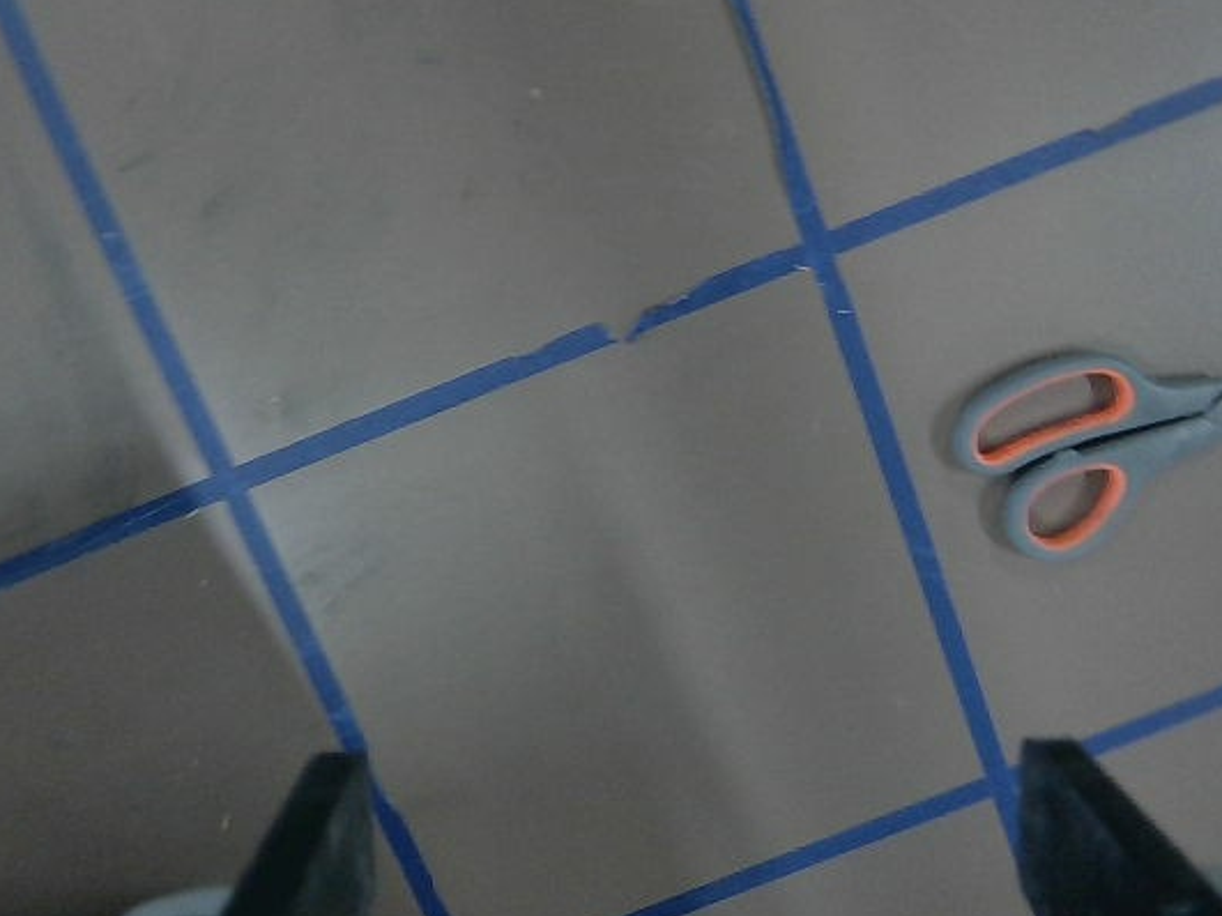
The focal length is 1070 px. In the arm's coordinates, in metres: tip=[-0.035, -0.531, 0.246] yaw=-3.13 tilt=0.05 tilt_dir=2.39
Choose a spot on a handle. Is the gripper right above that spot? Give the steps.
Handle: at (1138, 401)
Going straight down, the gripper lands at: (619, 439)
Gap right in the picture ≈ 0.200 m
Gap up in the picture ≈ 0.010 m
Picture right, in the arm's axes = (cos(yaw), sin(yaw)) = (cos(-3.13), sin(-3.13)) = (-1.000, -0.012)
Picture up, in the arm's axes = (-sin(yaw), cos(yaw)) = (0.012, -1.000)
Move = gap right * picture right + gap up * picture up = 0.200 * (-1.000, -0.012) + 0.010 * (0.012, -1.000) = (-0.200, -0.012) m
Goal = tip + move = (-0.035, -0.531) + (-0.200, -0.012) = (-0.235, -0.543) m
Distance to move = sqrt((-0.200)^2 + (-0.012)^2) = 0.200 m
Lined up (within 0.02 m)? 0.200 >= 0.02, so no
